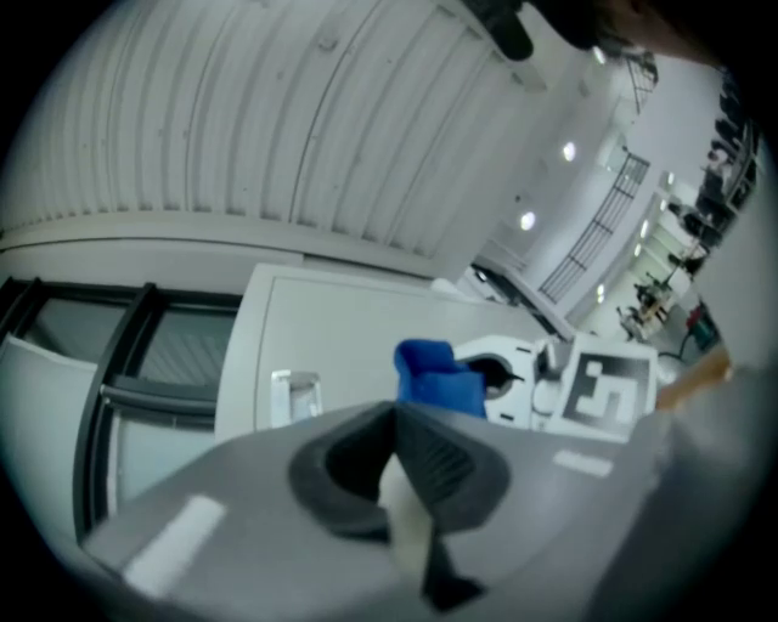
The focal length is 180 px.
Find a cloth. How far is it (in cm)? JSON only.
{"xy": [435, 379], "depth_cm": 15.7}
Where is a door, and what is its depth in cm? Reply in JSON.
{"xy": [339, 335], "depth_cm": 20.8}
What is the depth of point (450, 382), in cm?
15.0
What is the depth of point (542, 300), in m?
4.184
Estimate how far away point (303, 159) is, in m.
0.841
